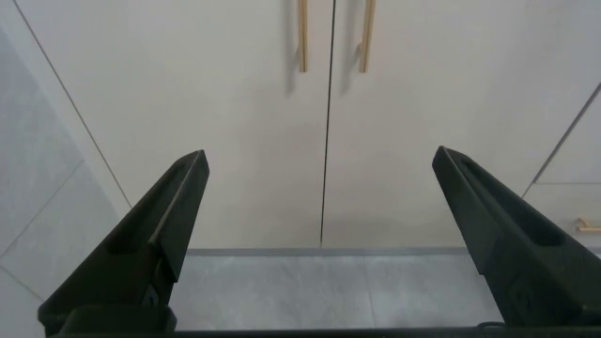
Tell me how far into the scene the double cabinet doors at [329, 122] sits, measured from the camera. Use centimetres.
About 48.2 cm
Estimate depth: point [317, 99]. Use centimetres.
About 45.4 cm
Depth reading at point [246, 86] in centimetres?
About 44.1 cm
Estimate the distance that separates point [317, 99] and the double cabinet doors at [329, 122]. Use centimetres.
About 4.6 cm
